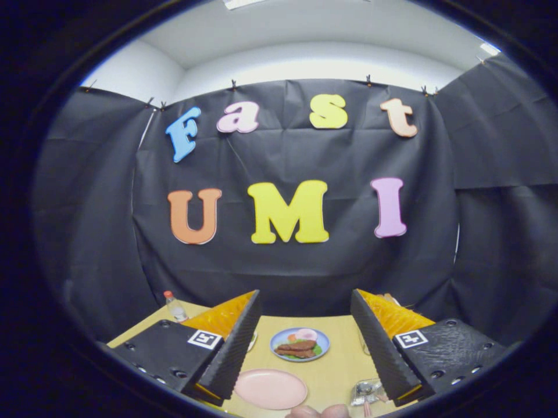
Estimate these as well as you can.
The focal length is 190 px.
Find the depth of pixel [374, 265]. 73 cm, roughly.
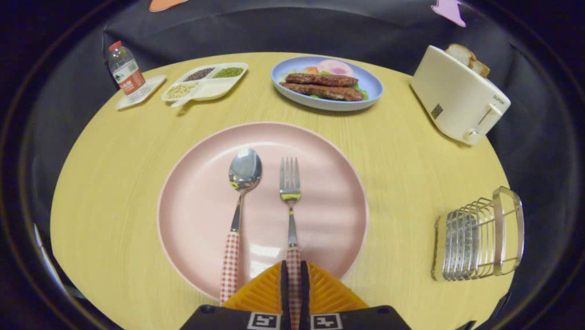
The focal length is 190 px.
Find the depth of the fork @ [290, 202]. 17 cm, roughly.
